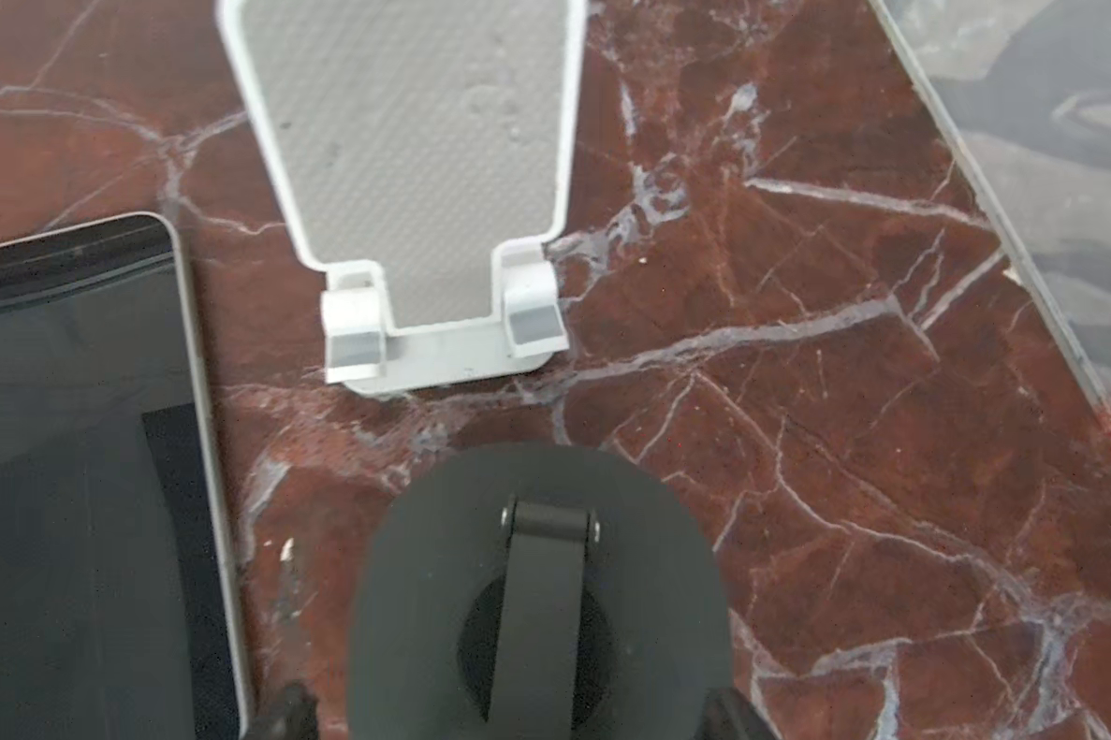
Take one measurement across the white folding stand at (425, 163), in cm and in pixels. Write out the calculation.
Real size ≈ 6.6 cm
Opposite edges: (271, 177), (571, 151)
Size in the image = √((571 − 271)² + (177 − 151)²) = 301 px
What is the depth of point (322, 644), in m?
0.167
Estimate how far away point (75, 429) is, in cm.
17.3
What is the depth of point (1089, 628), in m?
0.178
